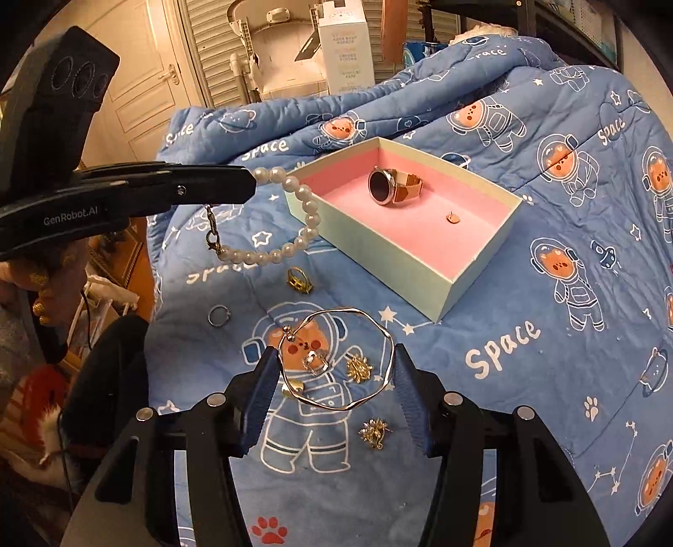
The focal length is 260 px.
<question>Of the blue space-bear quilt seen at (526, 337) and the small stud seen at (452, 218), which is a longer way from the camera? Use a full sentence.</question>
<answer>Of the pair the blue space-bear quilt seen at (526, 337) and the small stud seen at (452, 218), the one farther out is the small stud.</answer>
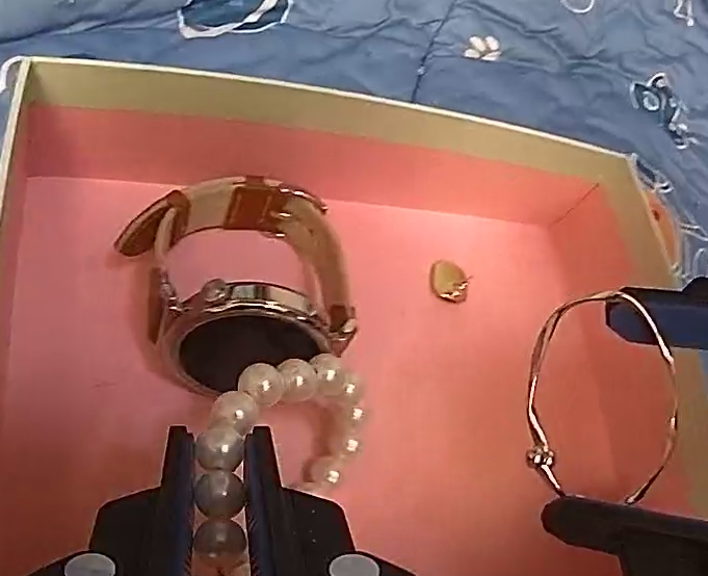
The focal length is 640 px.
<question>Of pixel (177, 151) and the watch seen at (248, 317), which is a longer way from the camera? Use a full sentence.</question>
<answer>Of the pair pixel (177, 151) and the watch seen at (248, 317), the one farther out is pixel (177, 151).</answer>
